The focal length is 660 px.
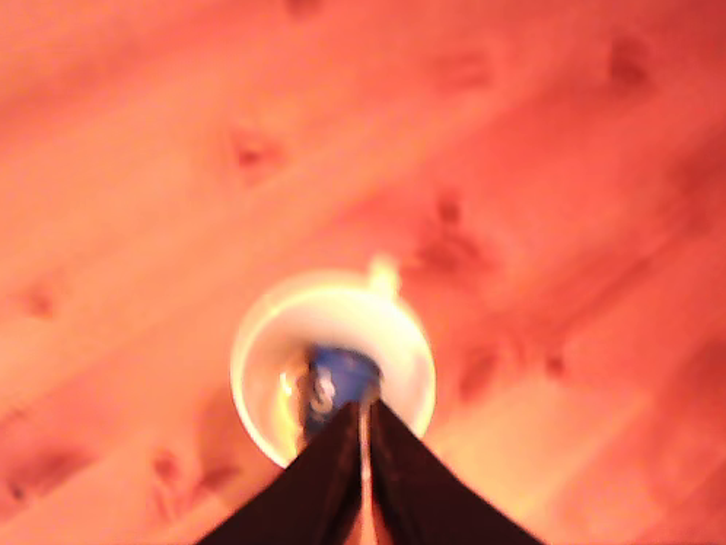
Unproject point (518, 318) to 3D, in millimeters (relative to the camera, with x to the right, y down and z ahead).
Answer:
(87, 26, 374)

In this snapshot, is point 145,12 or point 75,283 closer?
point 75,283

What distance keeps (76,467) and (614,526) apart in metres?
0.27

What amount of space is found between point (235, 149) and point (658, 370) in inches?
10.81

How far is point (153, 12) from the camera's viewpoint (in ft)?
1.44

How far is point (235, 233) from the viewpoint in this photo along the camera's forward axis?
376 millimetres

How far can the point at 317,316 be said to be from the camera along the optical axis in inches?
11.62

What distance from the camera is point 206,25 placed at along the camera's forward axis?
43.8 cm

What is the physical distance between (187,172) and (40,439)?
168mm

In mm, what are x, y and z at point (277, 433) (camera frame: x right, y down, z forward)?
(-38, 72, 291)

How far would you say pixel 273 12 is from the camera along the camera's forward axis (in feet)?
1.47

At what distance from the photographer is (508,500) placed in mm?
331

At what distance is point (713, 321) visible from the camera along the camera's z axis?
0.39 meters

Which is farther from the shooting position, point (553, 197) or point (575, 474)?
point (553, 197)

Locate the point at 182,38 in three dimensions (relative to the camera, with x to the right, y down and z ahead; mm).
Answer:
(-119, -154, 431)

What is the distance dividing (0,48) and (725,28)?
19.63 inches

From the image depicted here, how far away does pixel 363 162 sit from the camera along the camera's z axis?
1.335ft

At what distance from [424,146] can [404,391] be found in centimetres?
18.7

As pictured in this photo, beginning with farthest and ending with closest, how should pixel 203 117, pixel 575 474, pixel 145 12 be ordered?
pixel 145 12 > pixel 203 117 > pixel 575 474

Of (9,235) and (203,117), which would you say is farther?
(203,117)

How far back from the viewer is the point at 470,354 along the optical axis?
1.186 feet

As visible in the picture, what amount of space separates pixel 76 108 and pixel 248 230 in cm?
13.6

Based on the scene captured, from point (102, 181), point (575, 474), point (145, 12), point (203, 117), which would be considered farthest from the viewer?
point (145, 12)
